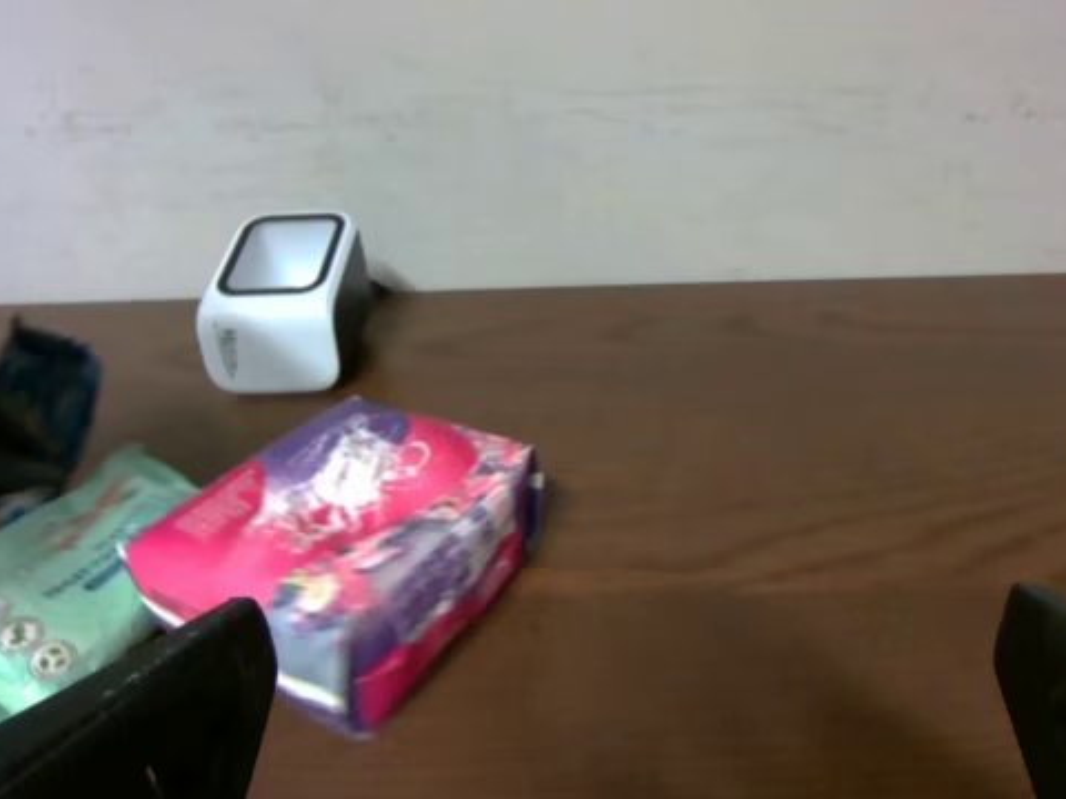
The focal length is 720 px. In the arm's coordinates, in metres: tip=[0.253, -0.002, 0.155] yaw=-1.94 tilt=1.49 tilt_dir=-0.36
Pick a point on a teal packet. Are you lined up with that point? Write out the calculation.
Teal packet: at (34, 613)
Spot straight below the gripper: below the picture
Error right in the picture ~ -0.229 m
Error up in the picture ~ 0.127 m
Picture right, in the arm's axes = (cos(yaw), sin(yaw)) = (cos(-1.94), sin(-1.94)) = (-0.361, -0.933)
Picture up, in the arm's axes = (-sin(yaw), cos(yaw)) = (0.933, -0.361)
Move = error right * picture right + error up * picture up = -0.229 * (-0.361, -0.933) + 0.127 * (0.933, -0.361) = (0.201, 0.168) m
New position = tip + move = (0.253, -0.002) + (0.201, 0.168) = (0.454, 0.166) m
Distance to move = sqrt(0.201**2 + 0.168**2) = 0.262 m
Lined up (within 0.02 m)? 0.262 >= 0.02, so no
